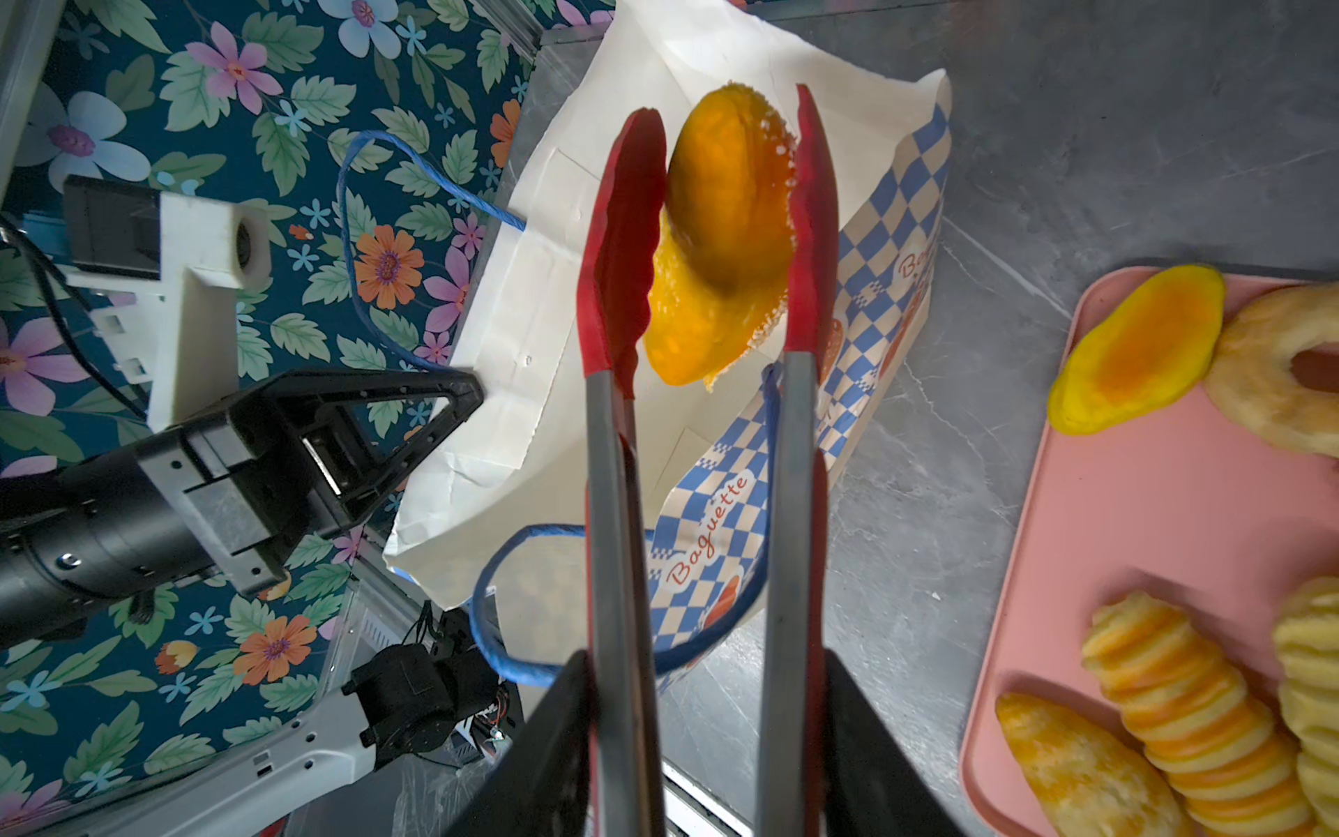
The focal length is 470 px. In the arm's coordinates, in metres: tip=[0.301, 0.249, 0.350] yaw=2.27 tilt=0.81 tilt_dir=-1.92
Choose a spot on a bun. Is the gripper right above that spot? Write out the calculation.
Bun: at (725, 231)
Spot straight below the gripper: (695, 671)
Gap right in the picture ≈ -0.001 m
Gap up in the picture ≈ 0.104 m
Picture right, in the arm's axes = (cos(yaw), sin(yaw)) = (cos(2.27), sin(2.27)) = (-0.644, 0.765)
Picture up, in the arm's axes = (-sin(yaw), cos(yaw)) = (-0.765, -0.644)
Move = gap right × picture right + gap up × picture up = -0.001 × (-0.644, 0.765) + 0.104 × (-0.765, -0.644) = (-0.079, -0.068) m
New position = tip + move = (0.301, 0.249) + (-0.079, -0.068) = (0.222, 0.181) m
Length of the move = √((-0.079)² + (-0.068)²) = 0.104 m
Lined up (within 0.02 m)? 0.104 ≥ 0.02, so no
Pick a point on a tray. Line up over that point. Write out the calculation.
Tray: at (1159, 506)
Spot straight below the gripper: (695, 671)
Gap right in the picture ≈ 0.173 m
Gap up in the picture ≈ 0.030 m
Picture right, in the arm's axes = (cos(yaw), sin(yaw)) = (cos(2.27), sin(2.27)) = (-0.644, 0.765)
Picture up, in the arm's axes = (-sin(yaw), cos(yaw)) = (-0.765, -0.644)
Move = gap right × picture right + gap up × picture up = 0.173 × (-0.644, 0.765) + 0.030 × (-0.765, -0.644) = (-0.134, 0.113) m
New position = tip + move = (0.301, 0.249) + (-0.134, 0.113) = (0.167, 0.362) m
Length of the move = √((-0.134)² + 0.113²) = 0.175 m
Lined up to begin with (within 0.02 m)? 0.175 ≥ 0.02, so no
